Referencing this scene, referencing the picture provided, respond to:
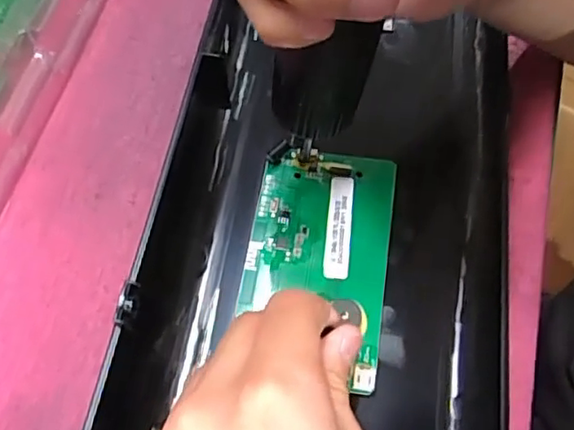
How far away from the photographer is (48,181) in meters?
0.287

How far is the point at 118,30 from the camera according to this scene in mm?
332

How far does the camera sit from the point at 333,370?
19.5 centimetres

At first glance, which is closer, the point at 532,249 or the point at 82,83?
the point at 532,249

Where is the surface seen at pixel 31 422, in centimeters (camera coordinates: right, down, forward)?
(-10.2, 8.3, 23.8)

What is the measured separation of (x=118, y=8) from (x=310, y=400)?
0.268 m

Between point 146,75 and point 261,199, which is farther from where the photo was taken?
point 146,75

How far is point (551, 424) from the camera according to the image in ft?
1.291

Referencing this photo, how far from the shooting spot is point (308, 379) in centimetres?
15.5

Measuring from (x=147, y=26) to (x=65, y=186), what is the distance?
107 mm

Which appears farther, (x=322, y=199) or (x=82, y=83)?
(x=82, y=83)

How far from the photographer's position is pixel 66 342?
0.252 meters

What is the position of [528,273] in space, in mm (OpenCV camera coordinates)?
(107, 26, 263)

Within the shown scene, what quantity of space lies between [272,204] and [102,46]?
14.3 cm

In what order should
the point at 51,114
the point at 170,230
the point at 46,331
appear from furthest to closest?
the point at 51,114
the point at 170,230
the point at 46,331

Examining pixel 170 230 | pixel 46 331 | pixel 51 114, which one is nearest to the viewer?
pixel 46 331

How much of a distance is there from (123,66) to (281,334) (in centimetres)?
21.0

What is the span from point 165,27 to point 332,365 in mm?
221

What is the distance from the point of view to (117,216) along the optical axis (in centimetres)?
27.9

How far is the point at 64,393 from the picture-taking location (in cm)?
24.3

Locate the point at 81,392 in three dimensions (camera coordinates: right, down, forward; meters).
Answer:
(-0.084, 0.072, 0.242)

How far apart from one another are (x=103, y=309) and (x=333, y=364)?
0.371 ft

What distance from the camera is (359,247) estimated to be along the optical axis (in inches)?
10.26
